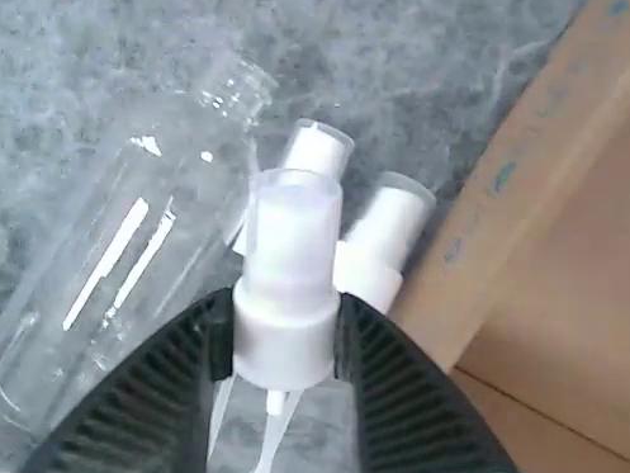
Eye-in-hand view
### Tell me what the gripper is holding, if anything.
The gripper is holding a white spray or pump top with a translucent cover.

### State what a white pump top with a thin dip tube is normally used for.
It is normally screwed onto a bottle to spray or dispense the liquid inside.

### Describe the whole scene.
A gripper with dark ribbed fingers is above a mottled grey surface, with a white spray or pump top between its fingers. Two similar white tops and a clear, empty-looking bottle without a cap lie nearby. On the right is a brown cardboard-like structure with some blue marks along its edge.

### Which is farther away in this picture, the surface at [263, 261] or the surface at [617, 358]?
The more distant is the surface at [617, 358].

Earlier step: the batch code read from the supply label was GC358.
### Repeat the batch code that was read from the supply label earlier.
The batch code read earlier was GC358.

